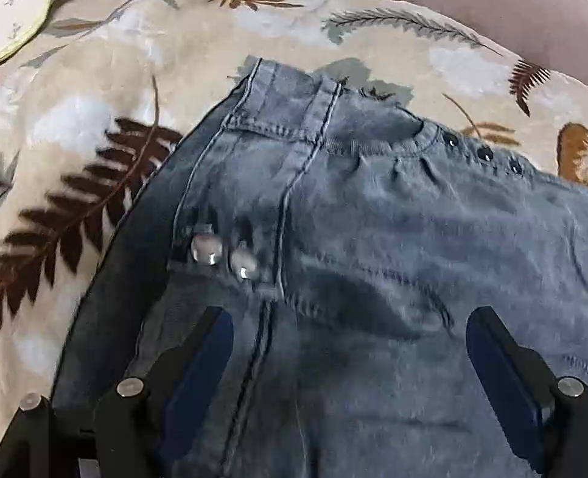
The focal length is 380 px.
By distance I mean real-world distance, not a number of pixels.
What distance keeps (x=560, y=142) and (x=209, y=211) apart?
1.190 feet

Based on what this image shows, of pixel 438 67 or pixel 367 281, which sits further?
pixel 438 67

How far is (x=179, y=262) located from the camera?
179mm

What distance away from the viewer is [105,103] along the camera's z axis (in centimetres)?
20.4

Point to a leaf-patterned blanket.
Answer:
[44, 136]

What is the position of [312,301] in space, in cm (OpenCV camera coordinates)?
(0.9, 3.0, 17.9)

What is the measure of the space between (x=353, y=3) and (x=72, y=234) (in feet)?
1.224

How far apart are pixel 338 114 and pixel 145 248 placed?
154 mm

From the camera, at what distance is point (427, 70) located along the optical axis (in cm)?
32.2

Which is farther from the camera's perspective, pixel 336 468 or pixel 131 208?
pixel 131 208

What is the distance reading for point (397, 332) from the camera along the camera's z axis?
181mm

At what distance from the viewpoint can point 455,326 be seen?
0.185 meters

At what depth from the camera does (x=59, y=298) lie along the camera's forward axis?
0.173 meters

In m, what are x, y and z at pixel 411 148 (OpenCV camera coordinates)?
(0.078, -0.060, 0.235)

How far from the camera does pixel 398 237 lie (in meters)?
0.180

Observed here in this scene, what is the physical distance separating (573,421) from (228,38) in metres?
0.342

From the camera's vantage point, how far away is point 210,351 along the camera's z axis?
0.312 ft
